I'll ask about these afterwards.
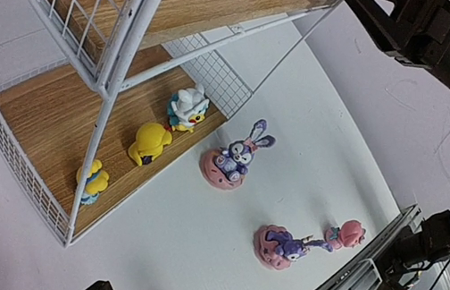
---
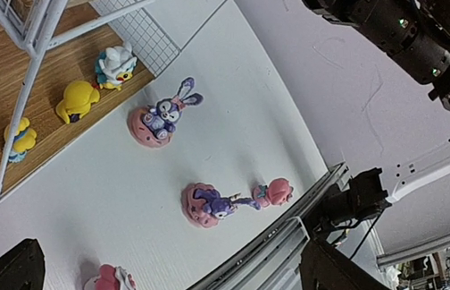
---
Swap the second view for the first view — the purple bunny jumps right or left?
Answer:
Right.
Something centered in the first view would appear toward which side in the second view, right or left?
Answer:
Left.
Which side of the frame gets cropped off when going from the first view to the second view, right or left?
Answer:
Left.
